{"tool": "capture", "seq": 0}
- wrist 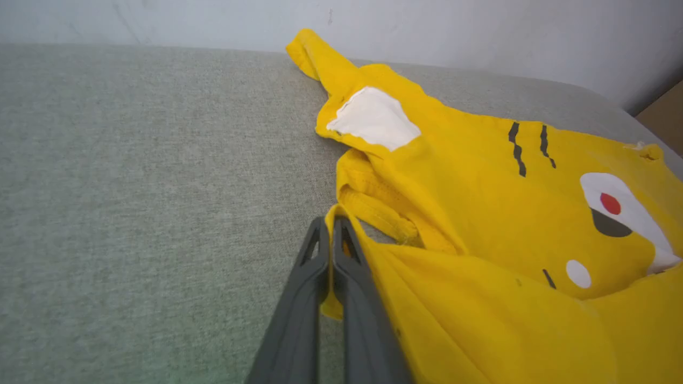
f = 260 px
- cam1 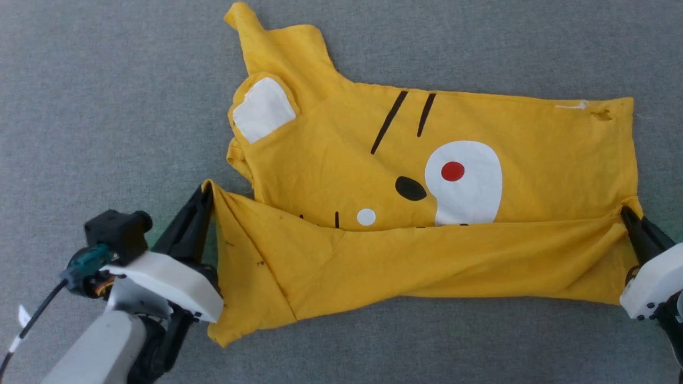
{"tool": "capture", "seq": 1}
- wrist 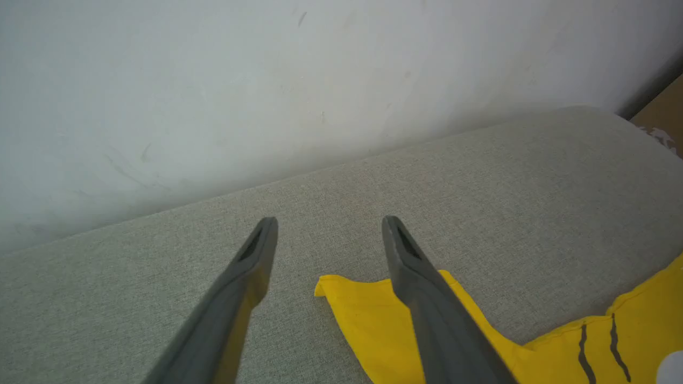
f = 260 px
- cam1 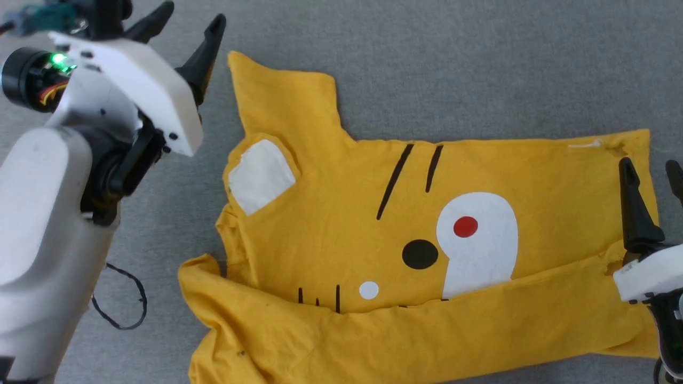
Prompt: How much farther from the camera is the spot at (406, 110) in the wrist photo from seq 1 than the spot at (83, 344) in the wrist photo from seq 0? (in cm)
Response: 32.6 cm

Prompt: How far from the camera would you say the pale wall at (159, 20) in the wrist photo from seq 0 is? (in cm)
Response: 32.2 cm

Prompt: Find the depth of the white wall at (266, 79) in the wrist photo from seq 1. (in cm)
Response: 30.4 cm

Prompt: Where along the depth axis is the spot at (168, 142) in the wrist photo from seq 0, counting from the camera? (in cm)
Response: 15.4 cm

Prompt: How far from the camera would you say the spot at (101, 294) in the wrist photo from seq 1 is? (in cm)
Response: 19.9 cm

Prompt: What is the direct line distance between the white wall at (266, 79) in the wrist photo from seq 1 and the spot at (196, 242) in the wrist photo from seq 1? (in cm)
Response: 19.2 cm

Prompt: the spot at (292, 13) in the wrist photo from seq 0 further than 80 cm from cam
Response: no

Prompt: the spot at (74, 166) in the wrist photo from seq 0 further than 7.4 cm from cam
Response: yes

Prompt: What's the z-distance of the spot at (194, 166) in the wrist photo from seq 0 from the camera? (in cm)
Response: 14.7 cm

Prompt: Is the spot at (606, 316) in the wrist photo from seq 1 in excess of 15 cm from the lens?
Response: yes

